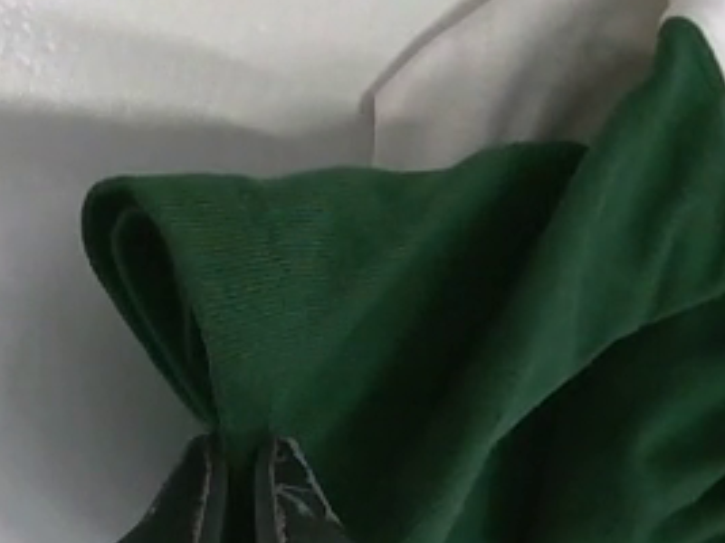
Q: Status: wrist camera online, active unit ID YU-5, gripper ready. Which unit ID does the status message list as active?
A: YU-5
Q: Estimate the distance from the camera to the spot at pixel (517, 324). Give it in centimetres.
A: It's roughly 19 cm from the lens.
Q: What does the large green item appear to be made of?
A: Knitted fabric
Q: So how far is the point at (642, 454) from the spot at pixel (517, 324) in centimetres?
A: It comes to 5 cm.
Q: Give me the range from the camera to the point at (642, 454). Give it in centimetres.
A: I'd say 22 cm.
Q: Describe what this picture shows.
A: A dark gripper at the bottom left holds a folded piece of dark green fabric, with pale surfaces behind it.
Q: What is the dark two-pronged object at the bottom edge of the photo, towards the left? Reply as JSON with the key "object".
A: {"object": "gripper"}
